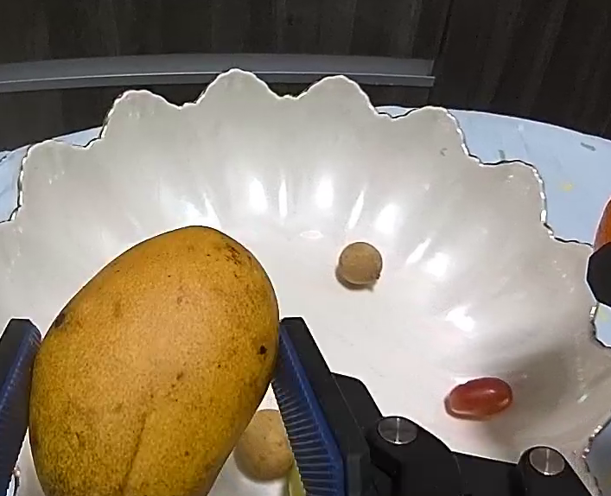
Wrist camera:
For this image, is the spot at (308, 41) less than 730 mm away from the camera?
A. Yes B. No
A
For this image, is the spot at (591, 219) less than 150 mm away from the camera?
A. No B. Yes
A
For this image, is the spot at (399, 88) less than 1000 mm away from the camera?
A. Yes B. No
A
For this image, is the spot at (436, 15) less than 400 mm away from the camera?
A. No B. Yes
A
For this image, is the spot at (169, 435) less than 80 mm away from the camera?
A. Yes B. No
B
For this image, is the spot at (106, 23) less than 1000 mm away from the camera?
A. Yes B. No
A
